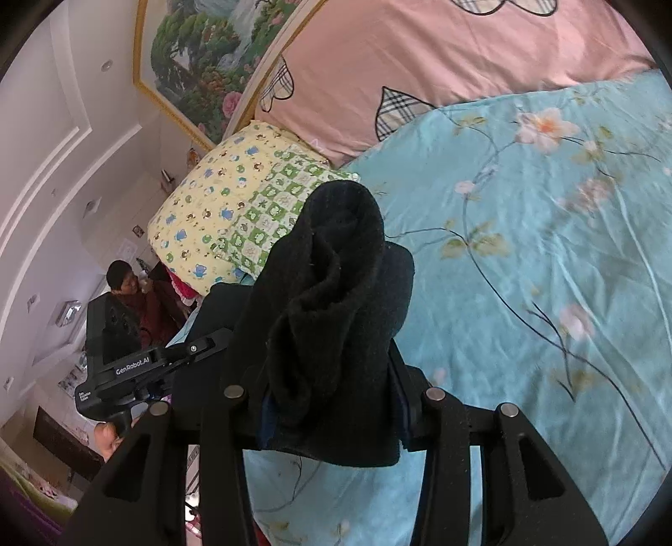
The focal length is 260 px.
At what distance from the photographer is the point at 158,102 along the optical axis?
3.672 ft

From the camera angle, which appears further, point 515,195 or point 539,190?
point 515,195

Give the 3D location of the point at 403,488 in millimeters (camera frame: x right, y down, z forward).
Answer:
(51, 155, 135)

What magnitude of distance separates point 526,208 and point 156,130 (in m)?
2.377

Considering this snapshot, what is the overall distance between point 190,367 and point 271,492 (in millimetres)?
161

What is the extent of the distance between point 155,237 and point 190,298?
20.6 centimetres

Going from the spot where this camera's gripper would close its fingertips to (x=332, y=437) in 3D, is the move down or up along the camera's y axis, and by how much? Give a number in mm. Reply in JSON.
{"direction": "down", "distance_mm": 30}

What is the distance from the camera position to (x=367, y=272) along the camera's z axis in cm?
10.2

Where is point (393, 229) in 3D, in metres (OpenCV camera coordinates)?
(0.089, -0.070, 0.374)

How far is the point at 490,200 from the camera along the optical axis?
25.8 centimetres

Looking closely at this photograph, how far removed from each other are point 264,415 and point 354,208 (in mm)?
94

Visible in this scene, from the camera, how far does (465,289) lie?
0.218m

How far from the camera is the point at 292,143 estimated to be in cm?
66.1

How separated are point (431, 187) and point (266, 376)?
0.366 m

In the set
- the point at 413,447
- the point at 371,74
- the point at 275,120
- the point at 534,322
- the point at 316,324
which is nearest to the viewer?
the point at 413,447

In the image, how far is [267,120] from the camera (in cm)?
65.6

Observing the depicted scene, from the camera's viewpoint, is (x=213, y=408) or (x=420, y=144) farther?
(x=420, y=144)

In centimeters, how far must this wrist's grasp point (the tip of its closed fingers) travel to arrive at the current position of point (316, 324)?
4.5

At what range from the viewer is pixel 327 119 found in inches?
21.89

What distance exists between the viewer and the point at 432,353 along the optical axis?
0.676 ft

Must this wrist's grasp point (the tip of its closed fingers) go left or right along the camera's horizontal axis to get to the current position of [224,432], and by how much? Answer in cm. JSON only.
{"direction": "left", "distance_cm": 3.1}

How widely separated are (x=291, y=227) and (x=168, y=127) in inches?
66.90

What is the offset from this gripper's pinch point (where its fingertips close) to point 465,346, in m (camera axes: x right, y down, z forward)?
(0.107, 0.021, 0.056)

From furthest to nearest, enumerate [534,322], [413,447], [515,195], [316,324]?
[515,195]
[534,322]
[316,324]
[413,447]

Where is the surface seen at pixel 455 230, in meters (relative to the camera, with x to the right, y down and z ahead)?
(0.143, -0.053, 0.274)

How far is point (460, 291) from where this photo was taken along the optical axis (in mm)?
221

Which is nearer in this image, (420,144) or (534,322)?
(534,322)
